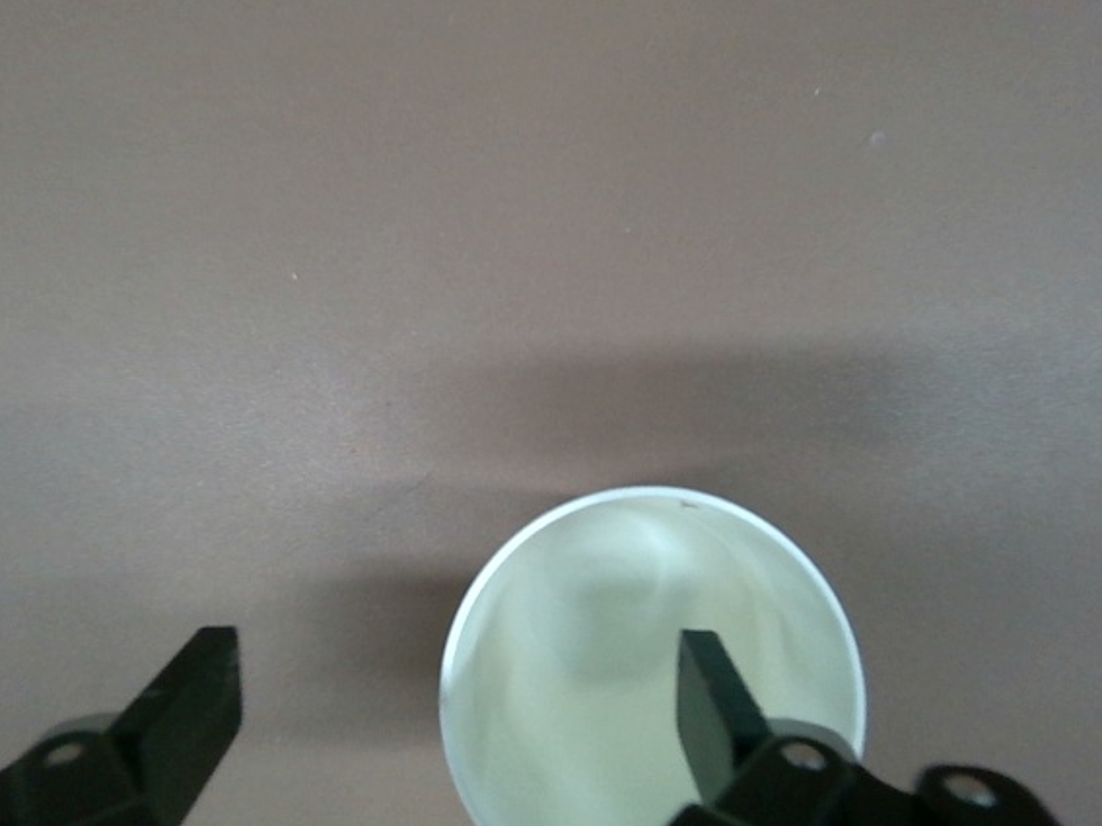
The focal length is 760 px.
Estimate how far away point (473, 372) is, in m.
0.221
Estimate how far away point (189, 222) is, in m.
0.226
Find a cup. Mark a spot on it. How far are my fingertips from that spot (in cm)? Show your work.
Where the fingertips would meet: pixel (458, 672), depth ≈ 16.4 cm
Cup: pixel (558, 681), depth ≈ 21.1 cm
Ahead = object depth - fingertip depth = 21.1 - 16.4 = 4.7 cm
Right of the fingertips ≈ 2.5 cm
Down from the fingertips ≈ 2.0 cm
Total distance = √(ahead² + right² + down²) = √(4.7² + 2.5² + 2.0²) = 5.7 cm
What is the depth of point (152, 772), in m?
0.115
